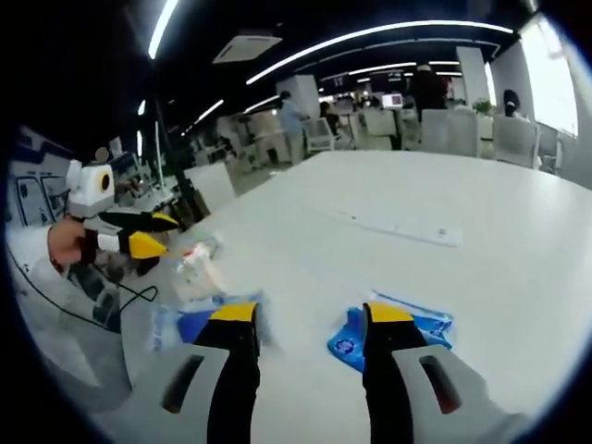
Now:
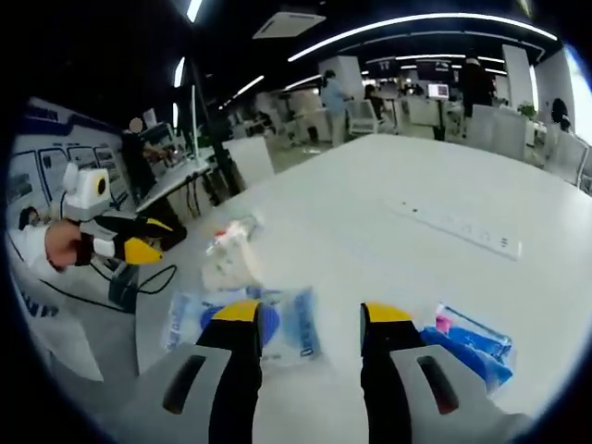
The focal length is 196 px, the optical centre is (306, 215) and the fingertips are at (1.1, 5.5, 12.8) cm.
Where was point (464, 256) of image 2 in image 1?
[403, 251]
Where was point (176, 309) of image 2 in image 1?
[156, 318]
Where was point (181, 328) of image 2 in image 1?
[163, 334]
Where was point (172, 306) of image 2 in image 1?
[153, 316]
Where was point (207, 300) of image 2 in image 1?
[182, 309]
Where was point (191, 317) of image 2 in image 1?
[169, 324]
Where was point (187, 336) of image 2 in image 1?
[167, 340]
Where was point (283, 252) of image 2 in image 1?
[241, 265]
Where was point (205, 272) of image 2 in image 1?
[178, 286]
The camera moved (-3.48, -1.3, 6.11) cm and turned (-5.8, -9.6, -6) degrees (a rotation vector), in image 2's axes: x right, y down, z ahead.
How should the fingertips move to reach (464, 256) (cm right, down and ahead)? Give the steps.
Same point in image 1: (403, 251)
Lens distortion: too large to triangulate
Depth ≈ 22.2 cm
Right of the camera ≈ 24.1 cm
Down from the camera ≈ 6.3 cm
Offset = (right, down, depth) − fingertips = (24.1, 6.3, 22.2) − (1.1, 5.5, 12.8) = (23.0, 0.8, 9.4) cm
Between the fingers? no
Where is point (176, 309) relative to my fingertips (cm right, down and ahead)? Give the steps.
Same point in image 1: (156, 318)
Lens distortion: too large to triangulate
Depth ≈ 21.0 cm
Right of the camera ≈ -18.7 cm
Down from the camera ≈ 13.5 cm
Offset = (right, down, depth) − fingertips = (-18.7, 13.5, 21.0) − (1.1, 5.5, 12.8) = (-19.8, 8.0, 8.2) cm
Between the fingers? no
